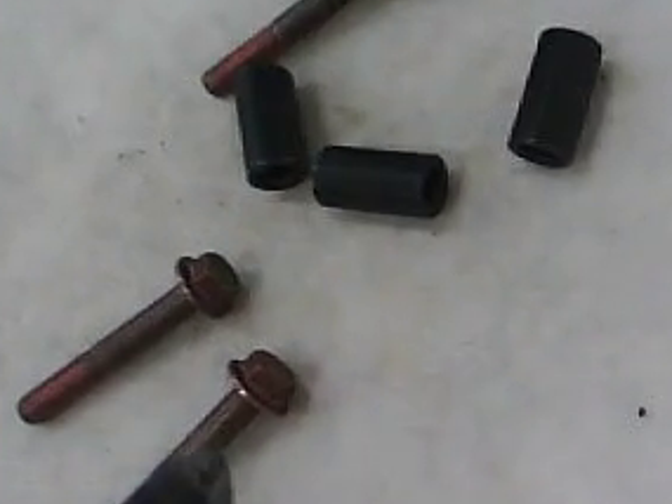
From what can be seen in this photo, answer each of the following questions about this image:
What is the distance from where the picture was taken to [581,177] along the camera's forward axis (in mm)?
306

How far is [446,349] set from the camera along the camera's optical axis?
30.6 centimetres

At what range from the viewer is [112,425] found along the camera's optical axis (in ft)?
1.13

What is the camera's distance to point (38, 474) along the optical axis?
35.0 cm

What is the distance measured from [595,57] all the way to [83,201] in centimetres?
17.2

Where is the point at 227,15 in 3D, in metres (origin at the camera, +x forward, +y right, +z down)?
(0.383, -0.035, -0.078)

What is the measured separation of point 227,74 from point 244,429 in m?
0.11

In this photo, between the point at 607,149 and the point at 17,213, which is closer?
the point at 607,149

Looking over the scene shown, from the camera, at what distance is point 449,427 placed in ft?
0.98

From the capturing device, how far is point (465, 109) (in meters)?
0.33

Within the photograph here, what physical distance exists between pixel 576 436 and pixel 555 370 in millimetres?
18

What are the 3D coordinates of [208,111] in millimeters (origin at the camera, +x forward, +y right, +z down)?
(371, -40, -45)

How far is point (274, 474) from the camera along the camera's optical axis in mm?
316

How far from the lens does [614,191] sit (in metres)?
0.30

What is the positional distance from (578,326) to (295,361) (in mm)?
81

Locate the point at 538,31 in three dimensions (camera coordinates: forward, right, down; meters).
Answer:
(0.328, 0.058, -0.064)

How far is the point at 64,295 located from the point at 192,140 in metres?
0.06

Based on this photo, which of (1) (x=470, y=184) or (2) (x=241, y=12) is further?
(2) (x=241, y=12)

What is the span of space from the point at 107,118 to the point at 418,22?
0.363 feet

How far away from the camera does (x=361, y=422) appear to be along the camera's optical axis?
0.31 m
